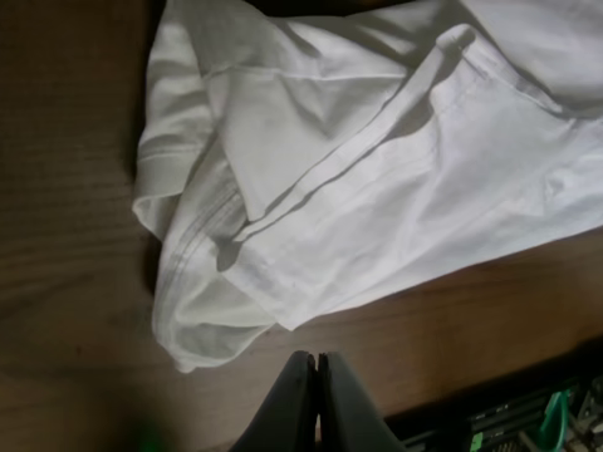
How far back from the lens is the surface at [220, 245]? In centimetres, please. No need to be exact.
About 18 centimetres.
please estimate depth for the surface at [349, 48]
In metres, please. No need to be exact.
About 0.17 metres.
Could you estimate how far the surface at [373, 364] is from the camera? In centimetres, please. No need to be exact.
About 31 centimetres.
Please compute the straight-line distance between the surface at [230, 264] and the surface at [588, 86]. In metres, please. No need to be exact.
About 0.22 metres.
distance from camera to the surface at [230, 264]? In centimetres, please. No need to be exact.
About 18 centimetres.
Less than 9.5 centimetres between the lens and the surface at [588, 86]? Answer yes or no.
No.
